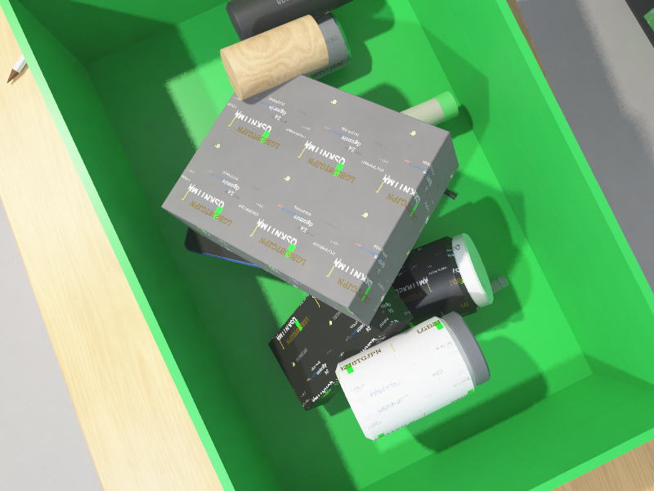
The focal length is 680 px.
Question: Which one is more in the foreground, the cylinder at (275,56) or the point at (201,80)?
Answer: The cylinder at (275,56), it seems.

Question: Are the camera and the box at (317,189) separated by more than 35 cm?
Answer: Yes

Question: Checking: how far is the jar at (413,374) from my camera right now?
Answer: 61.7 cm.

Question: Which sits in front relative to the camera, the point at (79,417) or the point at (194,159)?
Answer: Should be the point at (194,159).

Question: Is the point at (127,70) further back in the scene than the point at (411,335)?
Answer: Yes

